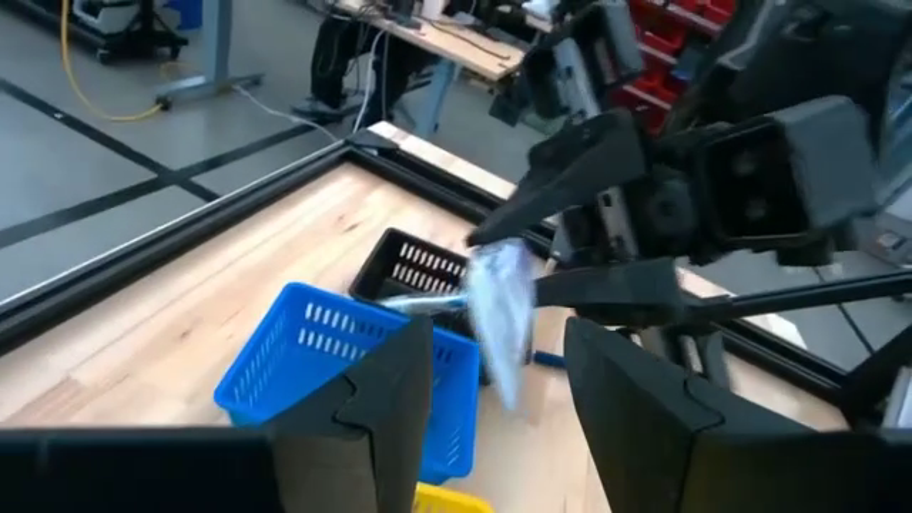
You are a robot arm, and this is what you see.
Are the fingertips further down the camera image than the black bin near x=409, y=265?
yes
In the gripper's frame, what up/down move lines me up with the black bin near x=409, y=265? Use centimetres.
down 10.5 centimetres
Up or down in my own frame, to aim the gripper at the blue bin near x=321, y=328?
down
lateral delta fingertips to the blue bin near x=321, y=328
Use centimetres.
left 11.8 centimetres
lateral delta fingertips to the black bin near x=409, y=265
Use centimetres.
left 6.1 centimetres
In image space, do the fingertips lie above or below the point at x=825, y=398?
above
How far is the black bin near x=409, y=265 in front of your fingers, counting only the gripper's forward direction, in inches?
13.1 inches
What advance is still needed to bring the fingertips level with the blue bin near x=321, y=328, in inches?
8.7 inches
